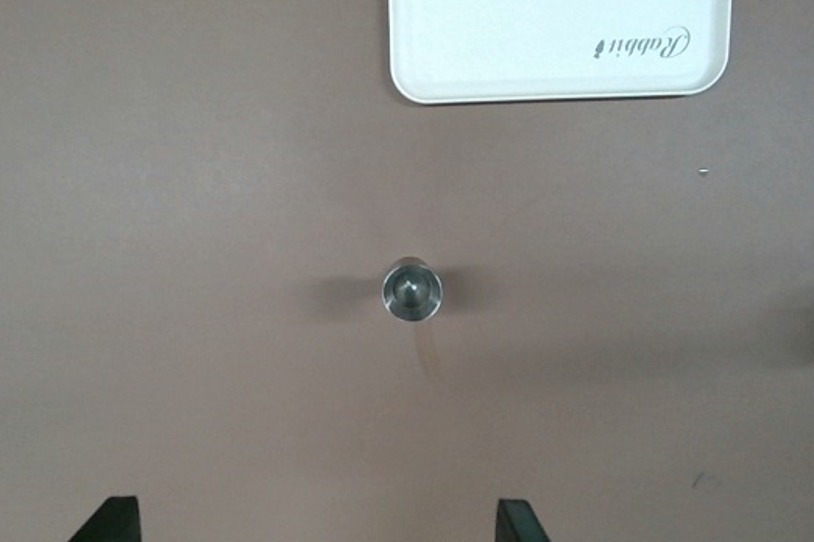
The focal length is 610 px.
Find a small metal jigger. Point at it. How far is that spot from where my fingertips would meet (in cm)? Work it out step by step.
Where the fingertips would meet: at (317, 535), depth ~ 16.4 cm
Small metal jigger: at (410, 290), depth ~ 58.4 cm
Forward = object depth - fingertip depth = 58.4 - 16.4 = 42.0 cm
Right of the fingertips ~ 6.3 cm
Down from the fingertips ~ -7.8 cm
Total distance = sqrt(forward**2 + right**2 + down**2) = sqrt(42.0**2 + 6.3**2 + (-7.8)**2) = 43.2 cm
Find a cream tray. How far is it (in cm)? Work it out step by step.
Location: (563, 22)
Edges: (389, 15), (730, 15)
Size in pixels = 730 - 389 = 341 px
True size ~ 31.5 cm
Distance from the camera = focal length * true size / size in pixels = 610 * 31.5 / 341 = 56.3 cm
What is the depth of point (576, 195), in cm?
58.3
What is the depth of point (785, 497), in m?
0.621
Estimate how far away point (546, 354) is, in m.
0.607
